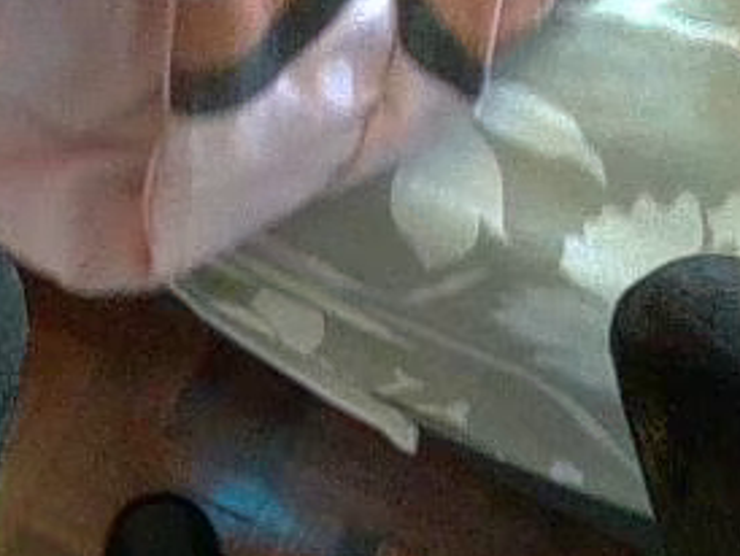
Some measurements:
The distance from the camera to the surface at (322, 311) is 39.1 cm.
The surface at (155, 9) has a depth from the camera of 22.3 cm.
Between the surface at (322, 311) and the surface at (155, 9), the distance is 18.4 cm.
